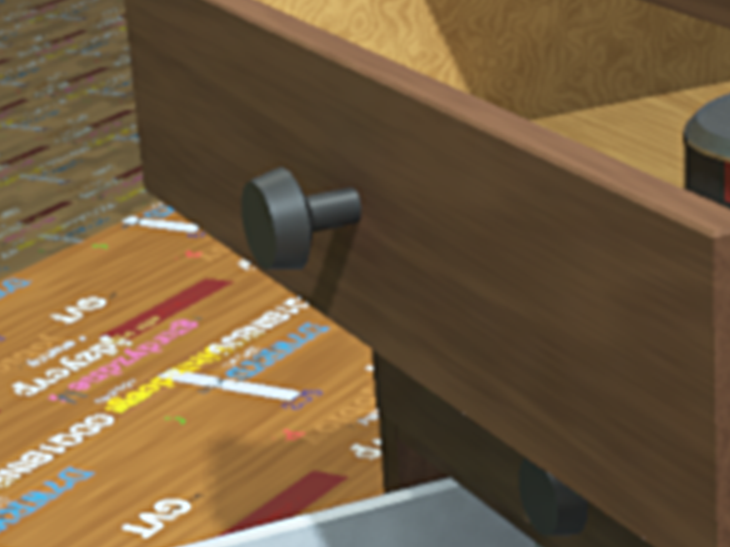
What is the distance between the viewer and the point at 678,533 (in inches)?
19.77

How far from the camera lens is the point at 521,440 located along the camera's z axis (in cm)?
56.5

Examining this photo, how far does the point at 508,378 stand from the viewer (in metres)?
0.565

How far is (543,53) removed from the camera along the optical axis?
0.840 metres

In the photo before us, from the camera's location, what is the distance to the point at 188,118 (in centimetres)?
74.2

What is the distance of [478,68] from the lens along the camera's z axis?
0.831 meters
